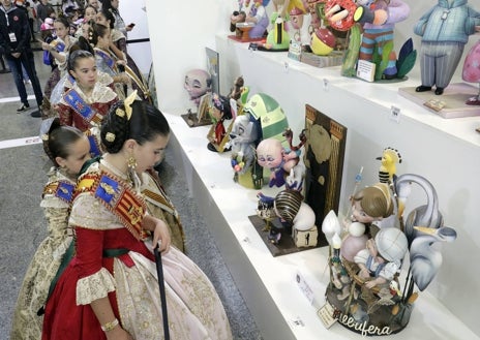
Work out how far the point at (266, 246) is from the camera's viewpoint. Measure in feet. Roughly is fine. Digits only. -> 7
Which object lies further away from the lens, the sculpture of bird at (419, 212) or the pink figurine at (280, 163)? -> pink figurine
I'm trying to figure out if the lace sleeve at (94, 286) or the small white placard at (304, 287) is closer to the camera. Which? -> lace sleeve
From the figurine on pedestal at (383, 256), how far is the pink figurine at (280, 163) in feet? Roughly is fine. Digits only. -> 2
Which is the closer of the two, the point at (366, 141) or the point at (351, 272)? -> point at (351, 272)
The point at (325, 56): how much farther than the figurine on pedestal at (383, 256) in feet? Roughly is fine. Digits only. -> 3
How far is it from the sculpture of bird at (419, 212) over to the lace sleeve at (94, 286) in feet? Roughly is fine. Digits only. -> 3
